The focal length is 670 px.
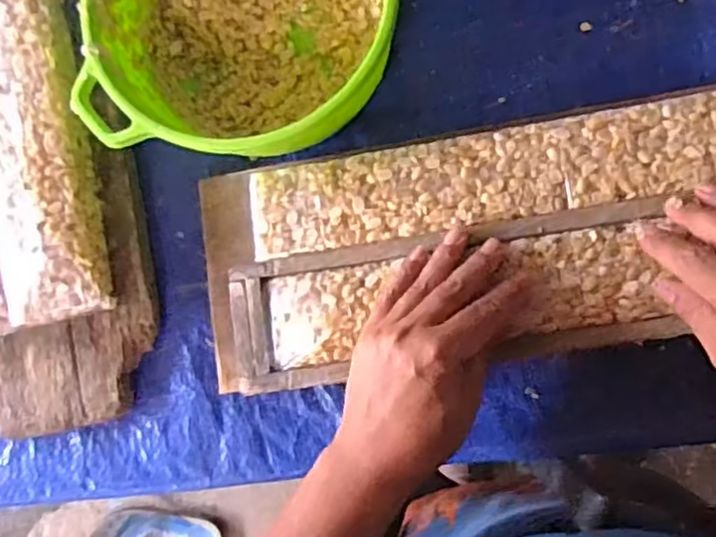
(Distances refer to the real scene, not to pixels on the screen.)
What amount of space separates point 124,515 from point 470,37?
1294 mm

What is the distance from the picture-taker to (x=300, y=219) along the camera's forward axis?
1.525 feet

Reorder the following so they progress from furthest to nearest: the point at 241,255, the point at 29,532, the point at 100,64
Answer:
1. the point at 29,532
2. the point at 241,255
3. the point at 100,64

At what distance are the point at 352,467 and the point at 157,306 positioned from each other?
0.22 m

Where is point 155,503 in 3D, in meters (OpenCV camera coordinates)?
(-0.413, 0.486, 1.442)

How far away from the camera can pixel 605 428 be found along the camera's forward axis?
0.46 metres

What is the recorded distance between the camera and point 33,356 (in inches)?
20.66

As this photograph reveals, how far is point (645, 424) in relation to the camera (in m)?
0.45

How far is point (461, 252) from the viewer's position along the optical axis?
0.43 m

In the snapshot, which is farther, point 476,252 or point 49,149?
point 49,149

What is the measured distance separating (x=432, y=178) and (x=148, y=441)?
28.7 cm

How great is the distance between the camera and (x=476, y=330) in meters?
0.39

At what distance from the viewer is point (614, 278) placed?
41.8cm

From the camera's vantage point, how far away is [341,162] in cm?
46.4

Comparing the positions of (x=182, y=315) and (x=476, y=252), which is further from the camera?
(x=182, y=315)

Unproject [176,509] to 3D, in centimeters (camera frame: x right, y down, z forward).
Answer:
(-37.1, 50.0, 144.5)

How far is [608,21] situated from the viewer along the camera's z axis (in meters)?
0.48

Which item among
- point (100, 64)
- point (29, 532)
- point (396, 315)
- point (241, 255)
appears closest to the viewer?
point (396, 315)

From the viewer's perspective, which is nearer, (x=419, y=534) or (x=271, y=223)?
(x=271, y=223)

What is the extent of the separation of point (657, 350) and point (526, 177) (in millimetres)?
151

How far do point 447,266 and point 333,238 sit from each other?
8.3 cm

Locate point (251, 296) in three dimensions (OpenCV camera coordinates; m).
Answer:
(-0.071, 0.019, 0.465)

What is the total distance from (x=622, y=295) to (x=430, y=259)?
0.12m
